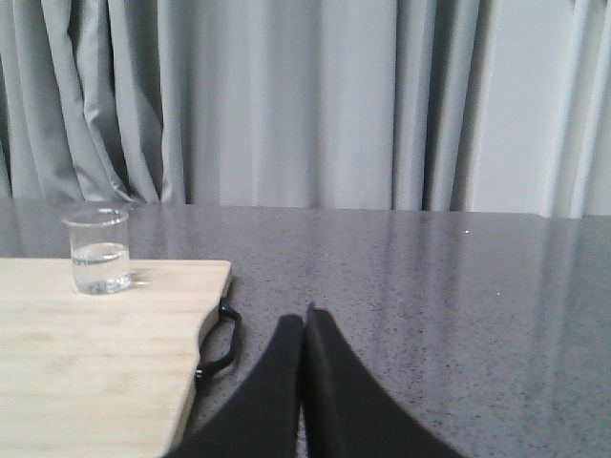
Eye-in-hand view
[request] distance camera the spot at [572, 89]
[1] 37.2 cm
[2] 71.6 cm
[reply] 2
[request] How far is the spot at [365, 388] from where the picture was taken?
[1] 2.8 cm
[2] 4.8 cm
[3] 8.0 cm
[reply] 3
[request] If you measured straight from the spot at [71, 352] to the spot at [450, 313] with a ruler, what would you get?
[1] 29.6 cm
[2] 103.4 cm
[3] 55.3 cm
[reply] 1
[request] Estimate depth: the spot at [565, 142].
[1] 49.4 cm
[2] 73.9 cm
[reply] 2
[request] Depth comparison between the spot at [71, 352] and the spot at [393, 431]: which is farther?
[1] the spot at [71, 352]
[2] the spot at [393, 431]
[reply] 1
